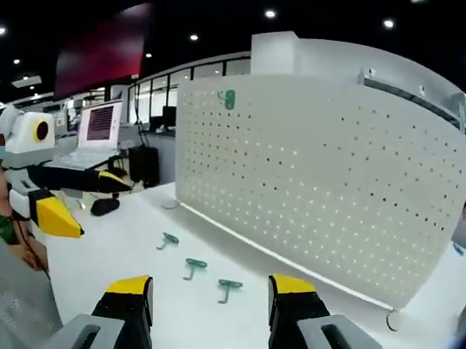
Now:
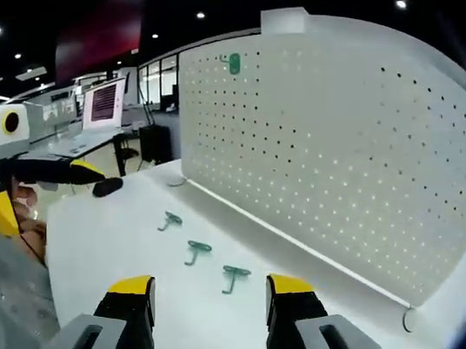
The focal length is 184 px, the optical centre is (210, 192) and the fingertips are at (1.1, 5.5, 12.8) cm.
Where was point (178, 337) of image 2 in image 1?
[178, 345]
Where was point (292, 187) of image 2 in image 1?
[277, 211]
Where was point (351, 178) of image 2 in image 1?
[329, 201]
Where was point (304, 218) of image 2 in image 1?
[288, 237]
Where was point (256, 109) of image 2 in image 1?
[247, 142]
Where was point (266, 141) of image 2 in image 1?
[255, 170]
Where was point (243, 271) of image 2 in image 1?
[235, 284]
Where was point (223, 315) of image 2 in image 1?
[220, 324]
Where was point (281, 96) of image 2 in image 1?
[269, 132]
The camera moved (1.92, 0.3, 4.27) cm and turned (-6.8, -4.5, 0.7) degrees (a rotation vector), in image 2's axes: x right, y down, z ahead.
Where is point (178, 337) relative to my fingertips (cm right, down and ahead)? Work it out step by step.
Same point in image 1: (178, 345)
Lens distortion: too large to triangulate
Depth by eye ≈ 17.7 cm
Right of the camera ≈ -4.0 cm
Down from the camera ≈ 18.4 cm
From the fingertips = (right, down, depth) − fingertips = (-4.0, 18.4, 17.7) − (1.1, 5.5, 12.8) = (-5.1, 12.9, 4.9) cm
Between the fingers? no
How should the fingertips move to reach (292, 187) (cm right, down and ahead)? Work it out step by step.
Same point in image 1: (277, 211)
Lens distortion: small
With the camera's turn undone = (277, 211) rotated by (6.8, 4.5, -0.7) degrees = (294, 188)
Shift in x = 294 − 292 = 2 px, too small to triangulate
Depth by eye ≈ 29.5 cm
Right of the camera ≈ 14.1 cm
Down from the camera ≈ -0.7 cm
From the fingertips = (right, down, depth) − fingertips = (14.1, -0.7, 29.5) − (1.1, 5.5, 12.8) = (13.0, -6.2, 16.7) cm
Between the fingers? no
